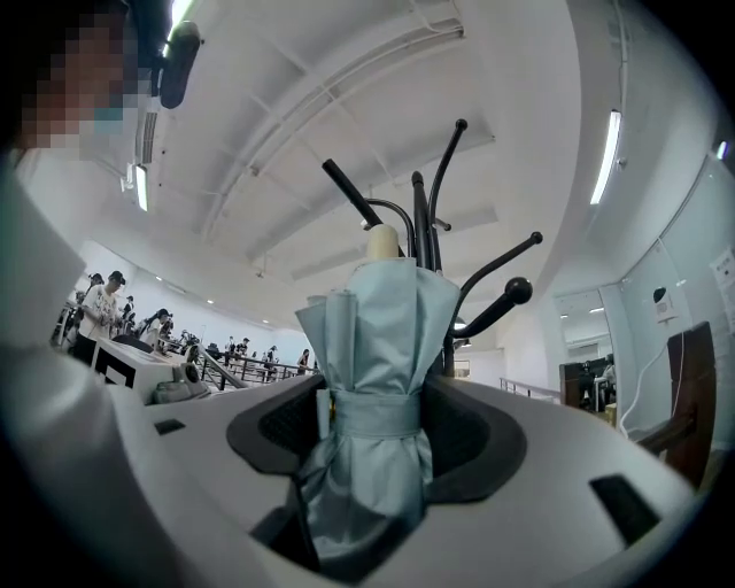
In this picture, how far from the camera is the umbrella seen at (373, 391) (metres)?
0.08
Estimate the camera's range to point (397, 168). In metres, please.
2.01
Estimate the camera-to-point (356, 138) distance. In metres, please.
1.67
